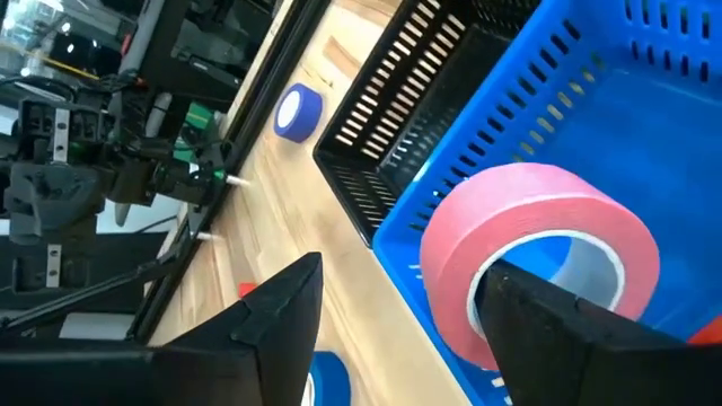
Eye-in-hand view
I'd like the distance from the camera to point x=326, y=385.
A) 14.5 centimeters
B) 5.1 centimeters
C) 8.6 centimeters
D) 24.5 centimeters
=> D) 24.5 centimeters
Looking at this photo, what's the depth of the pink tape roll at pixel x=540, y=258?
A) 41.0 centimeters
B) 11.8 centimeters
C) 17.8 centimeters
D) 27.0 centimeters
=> C) 17.8 centimeters
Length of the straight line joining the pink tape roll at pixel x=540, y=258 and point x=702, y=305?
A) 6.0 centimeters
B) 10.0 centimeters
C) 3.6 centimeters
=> A) 6.0 centimeters
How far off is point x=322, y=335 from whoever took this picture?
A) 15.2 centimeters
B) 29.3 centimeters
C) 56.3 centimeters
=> B) 29.3 centimeters
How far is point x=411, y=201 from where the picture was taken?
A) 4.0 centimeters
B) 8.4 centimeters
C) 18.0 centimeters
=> C) 18.0 centimeters
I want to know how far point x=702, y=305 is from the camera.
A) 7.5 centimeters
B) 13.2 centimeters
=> B) 13.2 centimeters
